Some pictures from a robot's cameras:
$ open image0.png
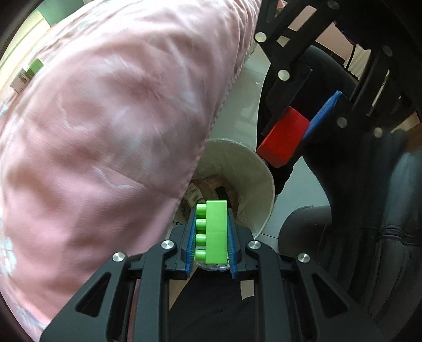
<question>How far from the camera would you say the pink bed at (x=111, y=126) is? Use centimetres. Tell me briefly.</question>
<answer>Somewhere near 9.0 cm.</answer>
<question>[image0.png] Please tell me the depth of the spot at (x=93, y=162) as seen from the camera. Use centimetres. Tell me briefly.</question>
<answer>I'd say 8.5 cm.</answer>
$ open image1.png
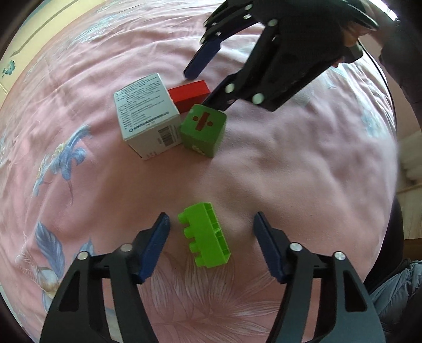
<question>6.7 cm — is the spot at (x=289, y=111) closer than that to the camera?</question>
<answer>No.</answer>
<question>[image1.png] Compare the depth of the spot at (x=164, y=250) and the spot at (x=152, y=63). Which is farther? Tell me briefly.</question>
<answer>That would be the spot at (x=152, y=63).</answer>
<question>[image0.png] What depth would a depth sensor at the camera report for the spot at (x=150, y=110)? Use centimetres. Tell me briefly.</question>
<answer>The camera is 11.0 cm from the spot at (x=150, y=110).</answer>
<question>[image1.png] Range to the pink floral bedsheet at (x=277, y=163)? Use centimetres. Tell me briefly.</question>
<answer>Approximately 13.3 cm.</answer>
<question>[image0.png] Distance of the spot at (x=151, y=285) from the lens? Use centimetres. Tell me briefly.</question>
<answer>About 5.0 cm.</answer>
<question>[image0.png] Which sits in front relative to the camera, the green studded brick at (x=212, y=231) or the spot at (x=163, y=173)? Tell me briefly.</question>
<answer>The green studded brick at (x=212, y=231), by the look of it.</answer>
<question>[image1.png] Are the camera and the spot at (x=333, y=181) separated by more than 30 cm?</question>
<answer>No.</answer>
